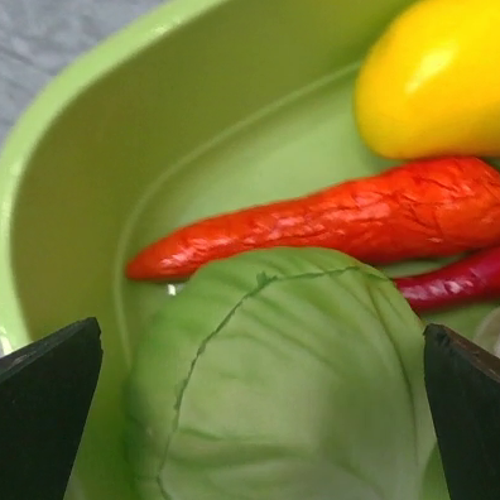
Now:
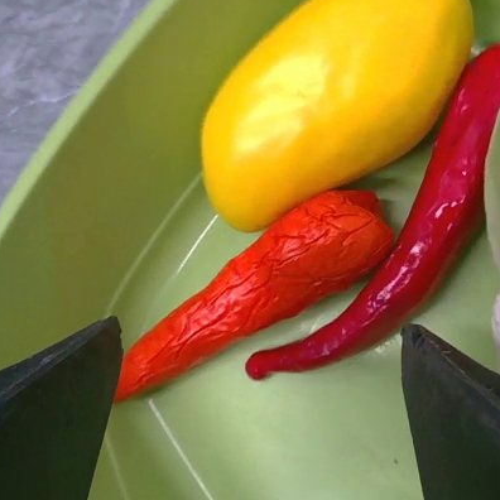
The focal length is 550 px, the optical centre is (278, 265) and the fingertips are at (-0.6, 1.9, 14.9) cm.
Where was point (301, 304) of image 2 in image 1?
[404, 253]
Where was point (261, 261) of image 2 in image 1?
[392, 196]
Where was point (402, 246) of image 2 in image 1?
out of view
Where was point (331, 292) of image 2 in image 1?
[439, 252]
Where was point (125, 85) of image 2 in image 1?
out of view
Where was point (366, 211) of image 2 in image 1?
out of view
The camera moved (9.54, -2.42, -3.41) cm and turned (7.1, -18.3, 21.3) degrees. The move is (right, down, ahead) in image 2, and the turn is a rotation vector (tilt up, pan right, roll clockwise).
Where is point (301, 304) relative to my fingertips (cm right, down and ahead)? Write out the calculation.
Match in image 1: (404, 253)
Lens distortion: small
With the camera's turn undone = (404, 253) rotated by (-7.1, 18.3, -21.3) degrees = (605, 237)
Parallax in x = 605 - 301 = 304 px
Pixels from centre = 605 - 278 = 327 px
Depth = (focal length * move right - pixels from centre * move ahead) / parallax = (550 * 9.54 - 327 * (-3.41)) / 304 = (5247 - (-1115.07)) / 304 = 6362.07 / 304 = 20.9 cm
Right of the camera = (x - centre x) * depth / focal length = (301 - 278) * 20.9 / 550 = 0.9 cm
Down from the camera = (y - centre y) * depth / focal length = (304 - 265) * 20.9 / 550 = 1.5 cm
From the fingertips = (right, down, depth) - fingertips = (0.9, 1.5, 20.9) - (-0.6, 1.9, 14.9) = (1.5, -0.4, 6.0) cm
Between the fingers? no
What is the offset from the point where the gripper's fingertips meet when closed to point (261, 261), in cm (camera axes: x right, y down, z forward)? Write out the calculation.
Match in image 1: (392, 196)
Lens distortion: small
With the camera's turn undone = (392, 196) rotated by (-7.1, 18.3, -21.3) degrees = (563, 184)
Parallax in x = 563 - 261 = 302 px
Pixels from centre = 563 - 278 = 285 px
Depth = (focal length * move right - pixels from centre * move ahead) / parallax = (550 * 9.54 - 285 * (-3.41)) / 302 = (5247 - (-971.85)) / 302 = 6218.85 / 302 = 20.6 cm
Right of the camera = (x - centre x) * depth / focal length = (261 - 278) * 20.6 / 550 = -0.6 cm
Down from the camera = (y - centre y) * depth / focal length = (261 - 265) * 20.6 / 550 = -0.1 cm
From the fingertips = (right, down, depth) - fingertips = (-0.6, -0.1, 20.6) - (-0.6, 1.9, 14.9) = (0.0, -2.0, 5.7) cm
Between the fingers? no
